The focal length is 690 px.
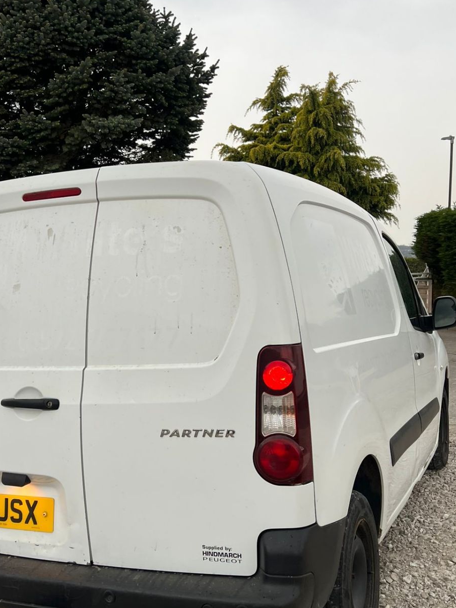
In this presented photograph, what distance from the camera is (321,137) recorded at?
91.2 ft

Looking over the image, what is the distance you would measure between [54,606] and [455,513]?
3.08 meters

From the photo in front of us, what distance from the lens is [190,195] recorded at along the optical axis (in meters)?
2.30

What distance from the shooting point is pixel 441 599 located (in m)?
3.26

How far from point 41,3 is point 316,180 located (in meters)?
14.9

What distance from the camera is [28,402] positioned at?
7.64ft

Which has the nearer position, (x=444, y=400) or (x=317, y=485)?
(x=317, y=485)

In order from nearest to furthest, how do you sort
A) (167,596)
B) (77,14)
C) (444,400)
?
(167,596)
(444,400)
(77,14)

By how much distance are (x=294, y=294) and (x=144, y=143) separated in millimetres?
13915

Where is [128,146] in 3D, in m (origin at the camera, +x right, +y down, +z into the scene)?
(-2.17, -3.42, 15.17)

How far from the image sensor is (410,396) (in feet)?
11.9

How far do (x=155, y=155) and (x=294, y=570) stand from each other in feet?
47.6

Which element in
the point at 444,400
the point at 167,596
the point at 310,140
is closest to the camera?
the point at 167,596

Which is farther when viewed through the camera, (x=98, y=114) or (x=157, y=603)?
(x=98, y=114)

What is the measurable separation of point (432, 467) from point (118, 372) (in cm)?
387

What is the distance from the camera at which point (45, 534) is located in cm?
233

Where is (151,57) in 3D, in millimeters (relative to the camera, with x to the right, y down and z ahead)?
(-1595, -5123, 14614)

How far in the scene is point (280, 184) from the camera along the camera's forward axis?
2.43 meters

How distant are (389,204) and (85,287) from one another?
27573 mm

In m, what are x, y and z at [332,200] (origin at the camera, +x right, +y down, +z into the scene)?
(0.45, -0.45, 3.01)

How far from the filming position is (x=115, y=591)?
2.15m

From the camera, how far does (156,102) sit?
1489 cm
